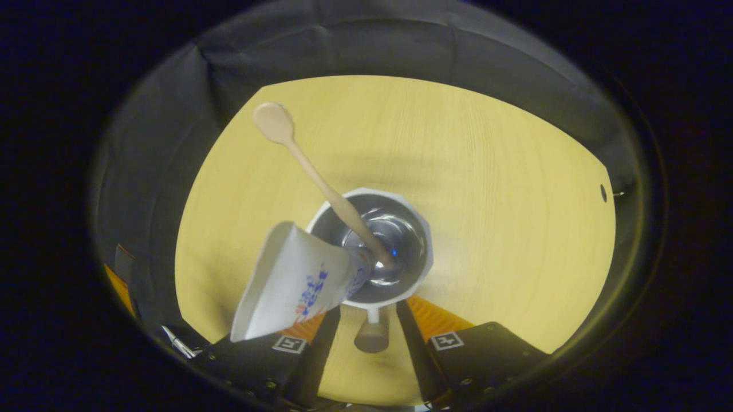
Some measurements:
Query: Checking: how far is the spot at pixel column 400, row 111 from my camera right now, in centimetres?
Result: 26.2
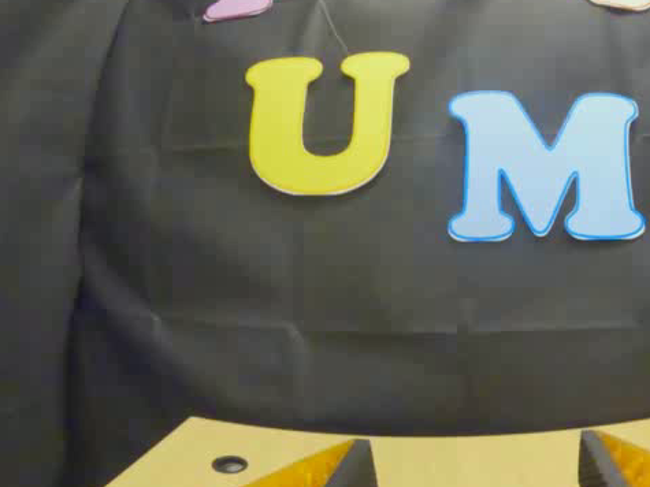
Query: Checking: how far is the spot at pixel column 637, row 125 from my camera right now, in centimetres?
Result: 74.1
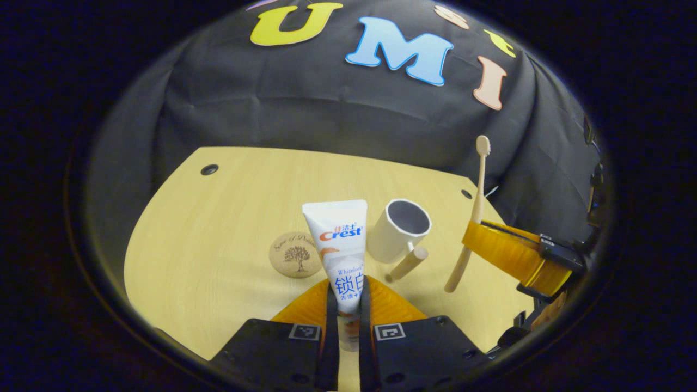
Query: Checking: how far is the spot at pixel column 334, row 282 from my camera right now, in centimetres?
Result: 9.9
